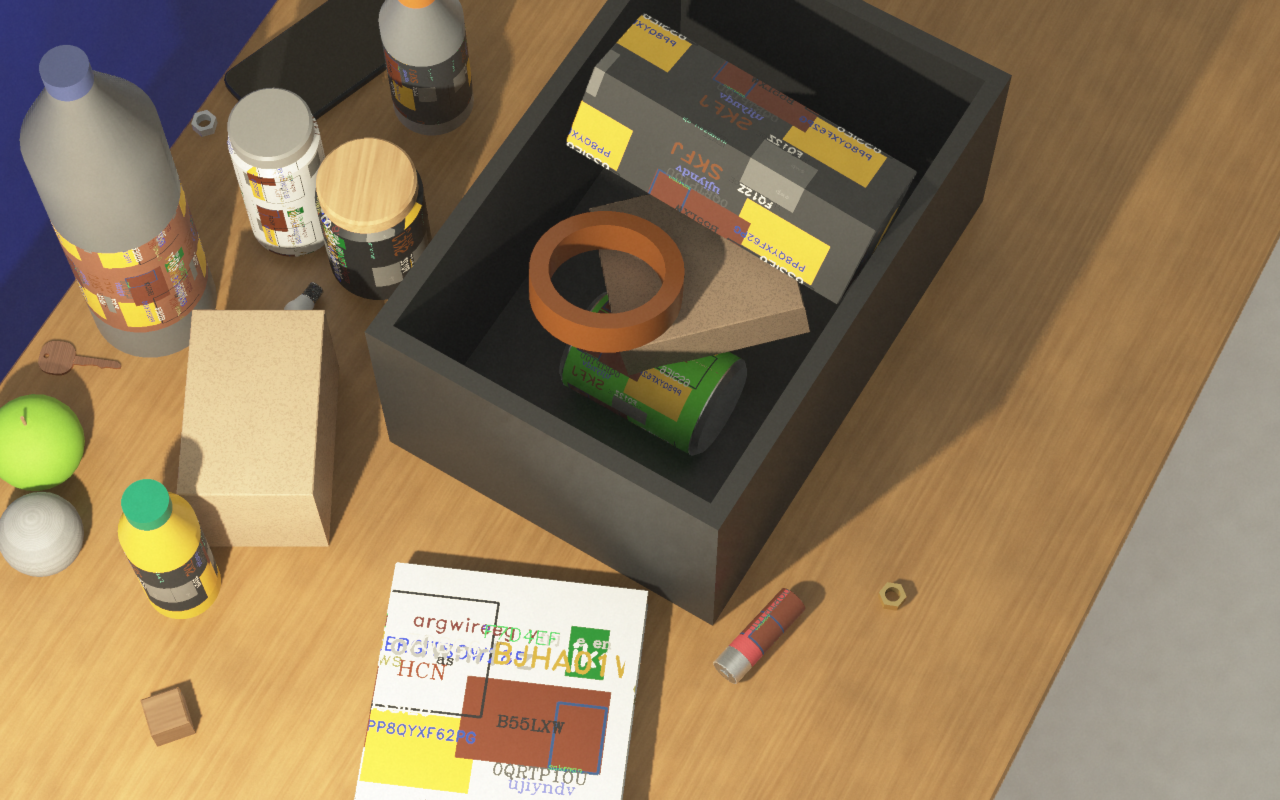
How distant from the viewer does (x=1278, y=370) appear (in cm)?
251.1

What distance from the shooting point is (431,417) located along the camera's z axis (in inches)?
67.20

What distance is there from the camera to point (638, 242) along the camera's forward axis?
67.41 inches

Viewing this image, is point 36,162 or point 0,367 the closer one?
point 36,162

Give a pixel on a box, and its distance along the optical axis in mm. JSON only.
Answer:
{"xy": [260, 427], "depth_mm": 1702}

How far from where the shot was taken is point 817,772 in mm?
1695

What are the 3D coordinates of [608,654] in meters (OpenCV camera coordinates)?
(-0.021, 0.167, 1.703)

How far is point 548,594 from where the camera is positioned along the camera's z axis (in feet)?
5.647

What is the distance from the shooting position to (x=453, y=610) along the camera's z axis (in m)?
1.717

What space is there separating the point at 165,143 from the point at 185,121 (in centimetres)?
77.7

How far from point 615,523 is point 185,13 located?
0.856 m

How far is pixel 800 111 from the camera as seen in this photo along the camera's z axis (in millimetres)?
1693

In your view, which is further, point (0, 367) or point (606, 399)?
point (0, 367)

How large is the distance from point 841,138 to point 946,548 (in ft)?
0.953

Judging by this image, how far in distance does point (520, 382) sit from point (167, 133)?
2.348ft

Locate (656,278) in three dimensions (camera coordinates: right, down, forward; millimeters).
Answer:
(11, -80, 1720)

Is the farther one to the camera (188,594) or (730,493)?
(188,594)

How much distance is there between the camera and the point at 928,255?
5.833 ft
